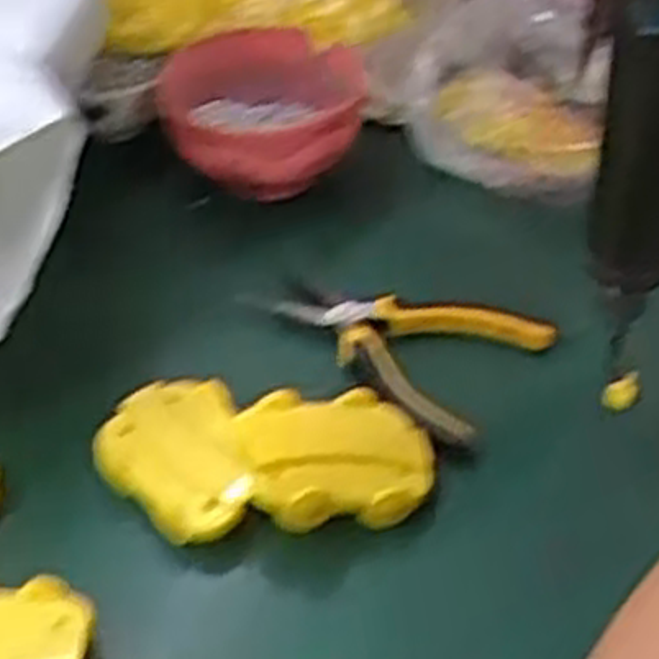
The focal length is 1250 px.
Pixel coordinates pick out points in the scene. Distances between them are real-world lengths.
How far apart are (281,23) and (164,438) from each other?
34.3 centimetres

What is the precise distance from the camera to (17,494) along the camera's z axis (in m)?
0.587

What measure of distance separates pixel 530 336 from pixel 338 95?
236 mm

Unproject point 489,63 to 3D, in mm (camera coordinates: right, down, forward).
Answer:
(105, -176, 821)

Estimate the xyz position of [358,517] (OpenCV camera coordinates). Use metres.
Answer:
(0.012, 0.081, 0.559)

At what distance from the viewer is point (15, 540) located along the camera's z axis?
1.850 feet

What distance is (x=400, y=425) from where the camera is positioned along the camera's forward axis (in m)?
0.593

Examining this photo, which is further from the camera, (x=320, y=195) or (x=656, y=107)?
(x=320, y=195)

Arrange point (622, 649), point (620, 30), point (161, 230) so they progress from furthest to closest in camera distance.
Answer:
point (161, 230) → point (620, 30) → point (622, 649)

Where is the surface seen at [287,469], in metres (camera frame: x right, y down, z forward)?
(-0.019, 0.060, 0.551)

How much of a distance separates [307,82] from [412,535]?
33.9 cm

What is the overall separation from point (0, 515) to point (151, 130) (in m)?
0.295

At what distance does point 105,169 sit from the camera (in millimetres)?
758

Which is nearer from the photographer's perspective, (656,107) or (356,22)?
(656,107)

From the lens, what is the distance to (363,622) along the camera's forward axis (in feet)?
1.765

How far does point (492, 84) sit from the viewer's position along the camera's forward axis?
79.1 cm

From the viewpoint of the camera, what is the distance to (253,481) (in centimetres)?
54.7

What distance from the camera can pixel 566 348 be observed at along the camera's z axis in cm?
64.4

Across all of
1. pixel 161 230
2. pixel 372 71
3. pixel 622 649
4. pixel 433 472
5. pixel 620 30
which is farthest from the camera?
pixel 372 71

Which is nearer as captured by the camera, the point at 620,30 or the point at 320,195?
the point at 620,30

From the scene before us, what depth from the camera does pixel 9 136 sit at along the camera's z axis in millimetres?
500

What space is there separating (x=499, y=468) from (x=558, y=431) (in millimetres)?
37

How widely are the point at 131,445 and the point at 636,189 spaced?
0.253m
